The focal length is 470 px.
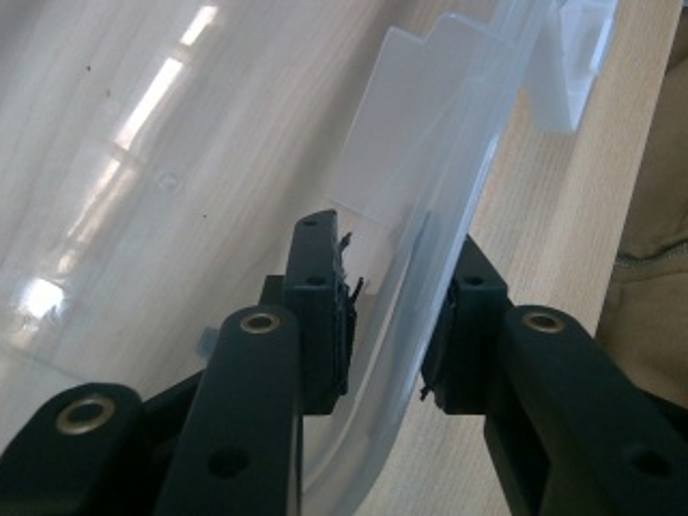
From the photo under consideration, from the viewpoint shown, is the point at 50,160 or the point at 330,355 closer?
the point at 330,355

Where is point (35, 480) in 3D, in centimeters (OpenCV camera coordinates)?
(-3.3, 2.4, 5.0)

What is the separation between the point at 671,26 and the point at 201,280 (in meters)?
0.244

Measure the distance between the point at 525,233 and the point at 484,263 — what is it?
0.110 meters

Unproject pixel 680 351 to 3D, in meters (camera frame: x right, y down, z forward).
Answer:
(0.121, 0.034, 0.167)

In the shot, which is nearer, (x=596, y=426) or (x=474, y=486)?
(x=596, y=426)

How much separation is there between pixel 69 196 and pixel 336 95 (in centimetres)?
10.5

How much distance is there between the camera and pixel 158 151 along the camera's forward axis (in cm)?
16.9

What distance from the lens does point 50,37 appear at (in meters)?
0.170

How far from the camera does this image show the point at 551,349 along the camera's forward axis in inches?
2.70

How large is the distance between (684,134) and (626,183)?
1.95 inches

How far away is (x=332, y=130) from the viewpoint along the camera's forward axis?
0.596 feet

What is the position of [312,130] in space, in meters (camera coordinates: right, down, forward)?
(-0.012, -0.049, 0.180)

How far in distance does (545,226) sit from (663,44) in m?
0.115

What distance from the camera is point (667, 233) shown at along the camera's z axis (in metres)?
0.203

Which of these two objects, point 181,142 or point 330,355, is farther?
point 181,142

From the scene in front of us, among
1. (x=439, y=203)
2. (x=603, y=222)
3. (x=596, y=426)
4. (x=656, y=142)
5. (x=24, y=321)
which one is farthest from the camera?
(x=656, y=142)

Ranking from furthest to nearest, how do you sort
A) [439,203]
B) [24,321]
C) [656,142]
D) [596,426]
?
[656,142] > [24,321] > [439,203] > [596,426]

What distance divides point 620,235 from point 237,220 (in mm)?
157

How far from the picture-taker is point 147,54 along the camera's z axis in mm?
175

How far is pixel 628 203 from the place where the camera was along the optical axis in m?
0.199

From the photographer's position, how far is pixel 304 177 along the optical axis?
17.6 centimetres

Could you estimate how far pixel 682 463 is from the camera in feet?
0.163
